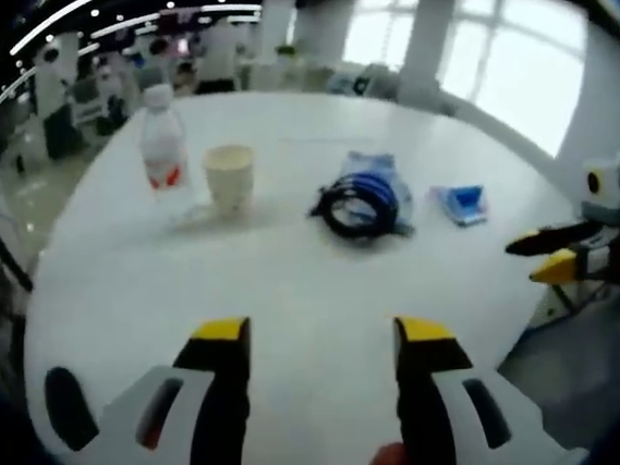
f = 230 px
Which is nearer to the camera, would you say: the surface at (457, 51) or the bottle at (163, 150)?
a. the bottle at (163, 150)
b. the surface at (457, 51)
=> a.
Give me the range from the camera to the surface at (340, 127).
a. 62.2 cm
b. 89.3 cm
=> a.
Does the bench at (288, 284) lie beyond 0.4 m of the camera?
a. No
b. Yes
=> a.
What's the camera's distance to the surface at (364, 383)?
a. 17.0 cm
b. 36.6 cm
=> a.
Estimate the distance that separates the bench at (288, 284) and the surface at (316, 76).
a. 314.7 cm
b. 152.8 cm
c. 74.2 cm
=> a.
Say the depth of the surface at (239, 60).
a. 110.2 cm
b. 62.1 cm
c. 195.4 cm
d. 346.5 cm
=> c.
